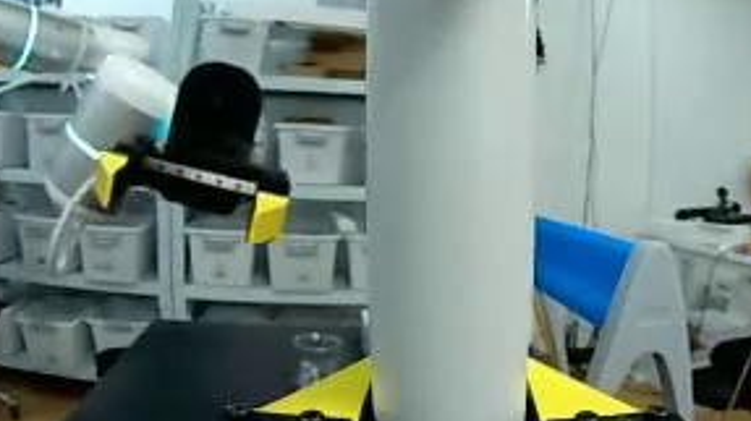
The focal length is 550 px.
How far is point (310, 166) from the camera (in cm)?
210.2
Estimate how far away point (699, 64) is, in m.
3.162
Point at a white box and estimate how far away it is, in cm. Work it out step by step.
Location: (312, 147)
Endpoints: (281, 154), (346, 154)
Apparent size = 346 - 281 = 65 px
Real size: about 25.8 cm
Distance = focal length * real size / apparent size = 550 * 25.8 / 65 = 218.3 cm
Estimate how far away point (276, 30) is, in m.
2.285
